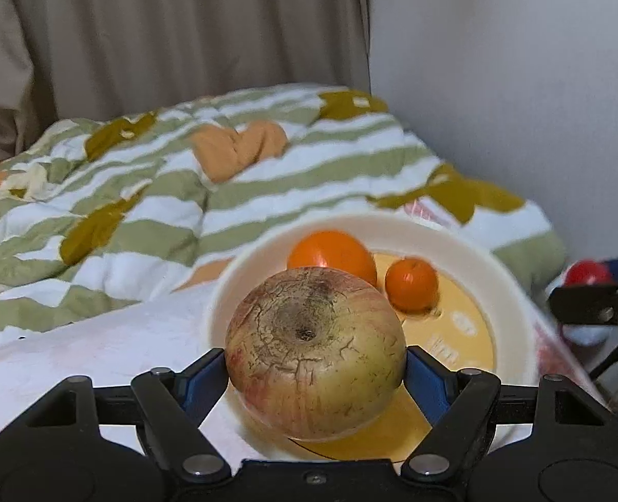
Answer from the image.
Verify: the blotchy yellow-green apple at (315, 354) has smaller depth from the camera than the surface at (490, 274). Yes or no?

Yes

I want to know how far the surface at (43, 75) is from the camera.

93.6 centimetres

The surface at (125, 54) is how far from the camera?

105.4 centimetres

Find the real distance, not the image one, between the surface at (387, 116) and the blotchy yellow-green apple at (315, 354).

87.1 centimetres

Which is nearer to the camera, would you say: the surface at (322, 450) or the surface at (387, 116)?

The surface at (322, 450)

I'd like the distance from the camera to the surface at (192, 269).

57.2 centimetres

From the camera's point of view, is the surface at (175, 244) more than 40 centimetres away? Yes or no?

Yes

